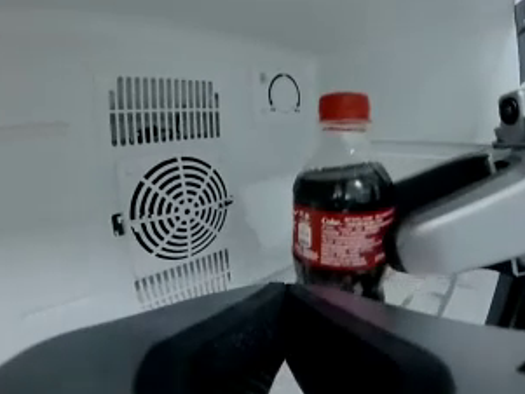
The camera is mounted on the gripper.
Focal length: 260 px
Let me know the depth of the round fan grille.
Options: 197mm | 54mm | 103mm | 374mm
197mm
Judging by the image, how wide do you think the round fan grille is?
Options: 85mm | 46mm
85mm
